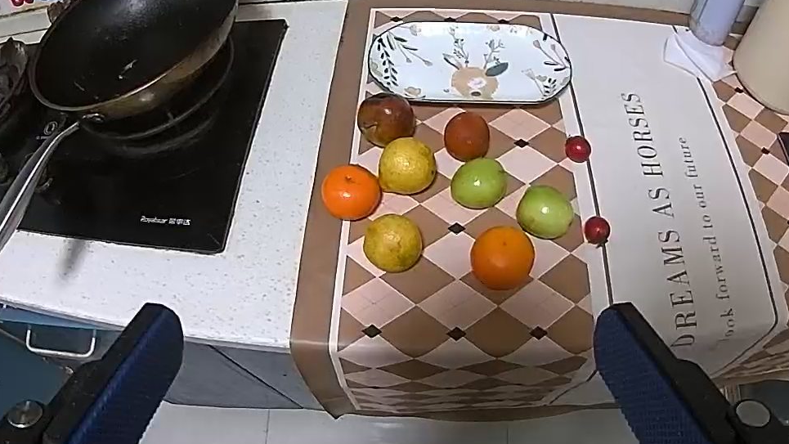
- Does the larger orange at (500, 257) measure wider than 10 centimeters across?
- No
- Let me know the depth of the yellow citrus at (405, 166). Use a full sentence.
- The yellow citrus at (405, 166) appears at a camera distance of 53.6 centimeters.
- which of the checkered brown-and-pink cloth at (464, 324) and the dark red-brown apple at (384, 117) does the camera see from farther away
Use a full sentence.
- As for the checkered brown-and-pink cloth at (464, 324) and the dark red-brown apple at (384, 117), the farther away is the dark red-brown apple.
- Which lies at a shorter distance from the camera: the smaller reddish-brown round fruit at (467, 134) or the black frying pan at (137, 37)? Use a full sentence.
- In the comparison between the smaller reddish-brown round fruit at (467, 134) and the black frying pan at (137, 37), the closer to the camera is the smaller reddish-brown round fruit.
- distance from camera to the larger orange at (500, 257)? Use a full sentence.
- The photo places the larger orange at (500, 257) at a depth of 47.4 centimeters.
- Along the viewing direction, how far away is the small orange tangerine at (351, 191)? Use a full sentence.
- The depth of the small orange tangerine at (351, 191) is 52.9 centimeters.
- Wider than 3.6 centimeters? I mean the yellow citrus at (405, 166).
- Yes
